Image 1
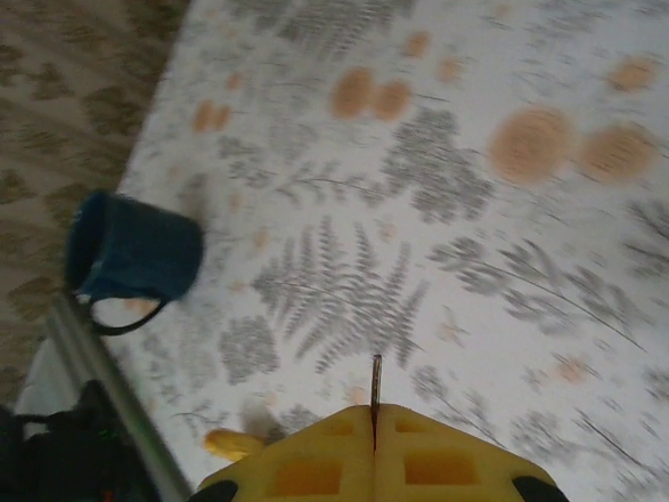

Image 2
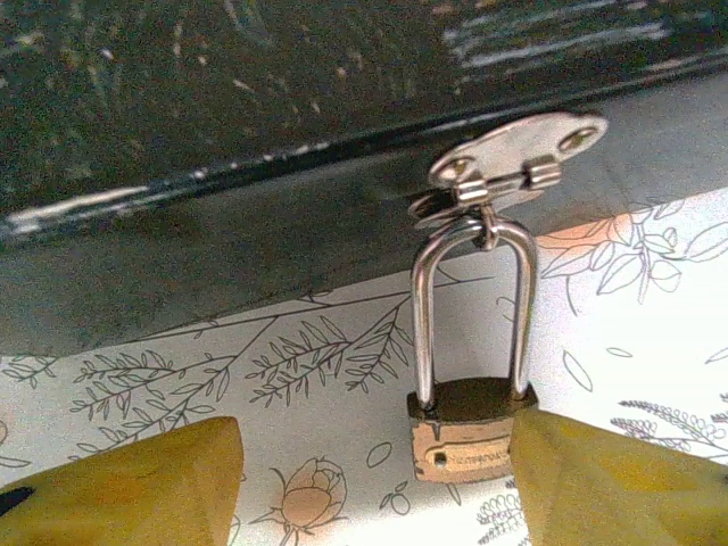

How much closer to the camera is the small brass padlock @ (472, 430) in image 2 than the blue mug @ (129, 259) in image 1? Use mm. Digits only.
248
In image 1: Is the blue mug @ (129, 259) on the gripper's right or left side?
left
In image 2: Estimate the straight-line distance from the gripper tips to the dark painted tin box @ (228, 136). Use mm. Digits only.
69
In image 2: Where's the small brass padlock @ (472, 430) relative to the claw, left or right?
right
